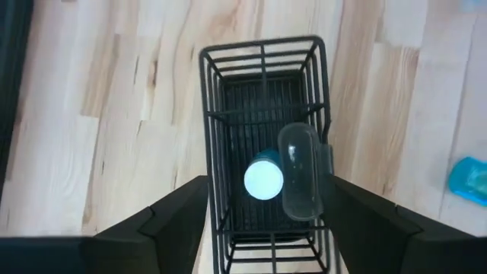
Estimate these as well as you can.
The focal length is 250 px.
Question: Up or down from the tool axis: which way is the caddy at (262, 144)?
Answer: down

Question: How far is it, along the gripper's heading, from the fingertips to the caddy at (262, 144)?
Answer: roughly 13.1 cm

